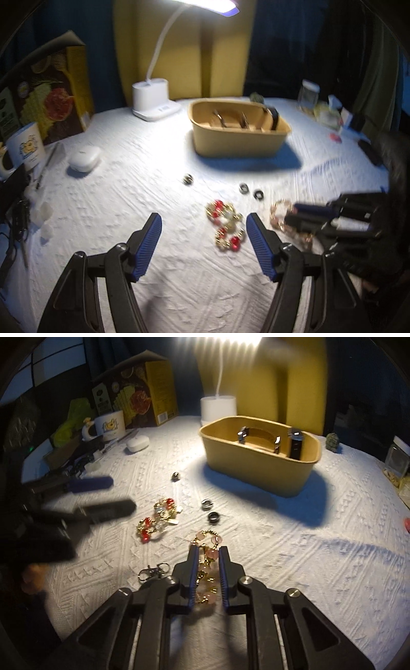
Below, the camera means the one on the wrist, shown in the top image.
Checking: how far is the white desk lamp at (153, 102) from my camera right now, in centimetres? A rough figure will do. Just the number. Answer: 33
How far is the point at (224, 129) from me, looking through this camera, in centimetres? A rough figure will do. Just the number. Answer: 19
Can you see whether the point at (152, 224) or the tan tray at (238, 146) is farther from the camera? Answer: tan tray at (238, 146)
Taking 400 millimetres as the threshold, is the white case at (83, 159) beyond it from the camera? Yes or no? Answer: no
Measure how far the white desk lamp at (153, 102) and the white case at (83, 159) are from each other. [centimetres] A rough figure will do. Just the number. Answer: 21
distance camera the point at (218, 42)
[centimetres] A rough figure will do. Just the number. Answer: 31
